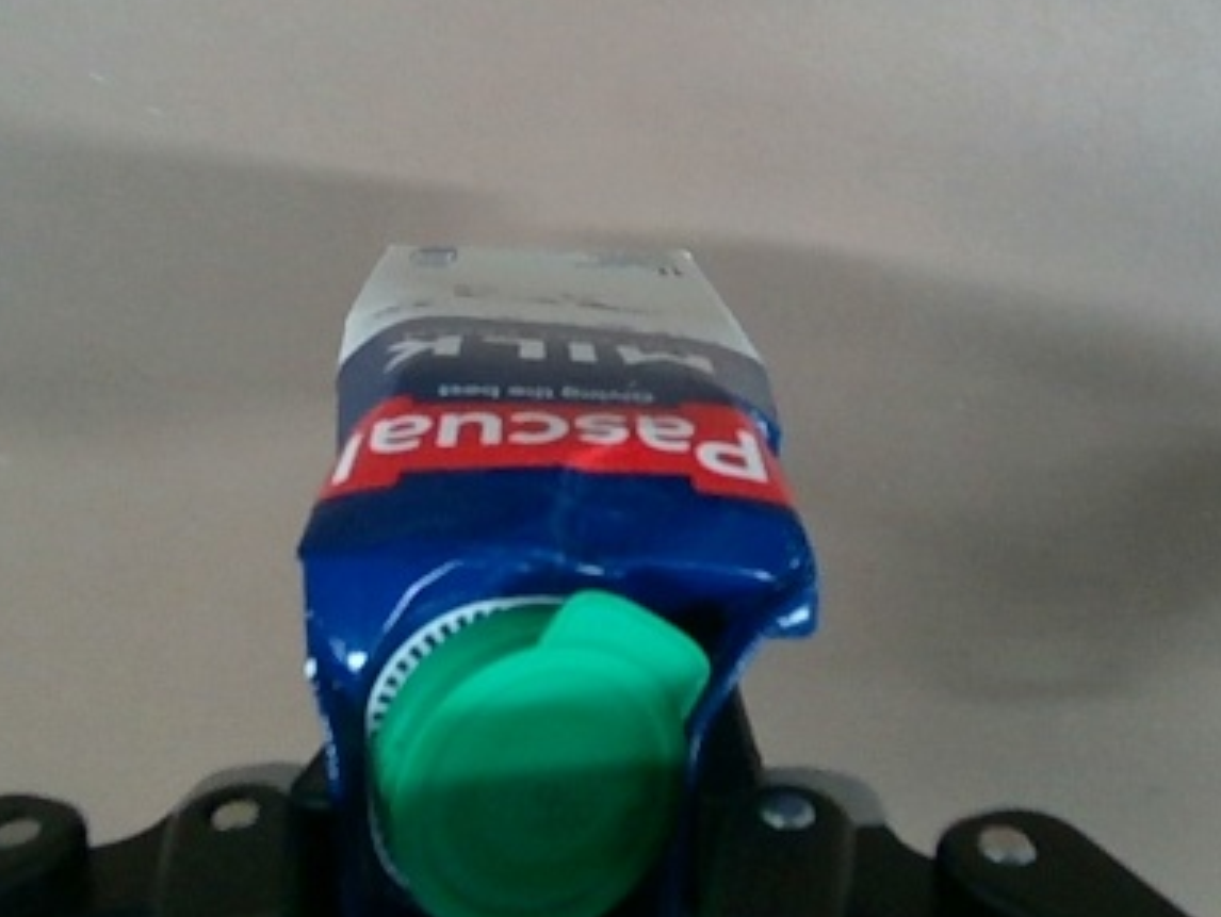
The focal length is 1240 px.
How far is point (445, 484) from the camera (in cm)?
12.9
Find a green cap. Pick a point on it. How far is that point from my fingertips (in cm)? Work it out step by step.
Where the fingertips would meet: pixel (558, 763), depth ≈ 16.4 cm
Green cap: pixel (532, 742), depth ≈ 11.6 cm
Ahead = object depth - fingertip depth = 11.6 - 16.4 = -4.8 cm
Right of the fingertips ≈ 0.1 cm
Down from the fingertips ≈ -2.0 cm
Total distance = √(ahead² + right² + down²) = √((-4.8)² + 0.1² + (-2.0)²) = 5.2 cm
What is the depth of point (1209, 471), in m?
0.438
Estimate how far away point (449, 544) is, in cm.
12.0
